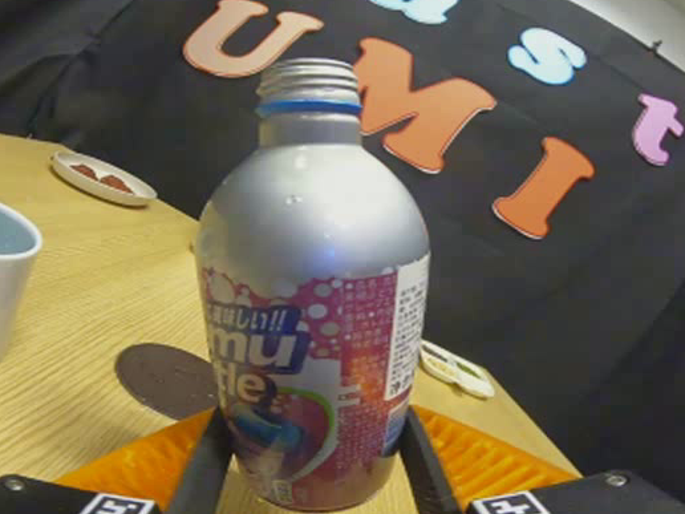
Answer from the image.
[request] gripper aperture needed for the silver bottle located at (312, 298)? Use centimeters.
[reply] 6.1 cm
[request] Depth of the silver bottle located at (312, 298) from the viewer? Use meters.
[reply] 0.099 m
